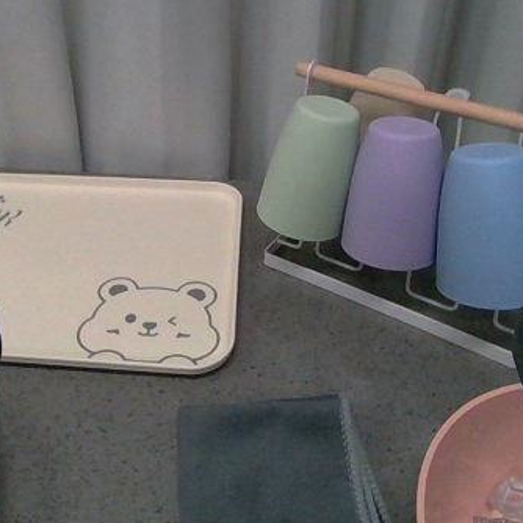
pink bowl in view: Y.
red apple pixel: Not in view.
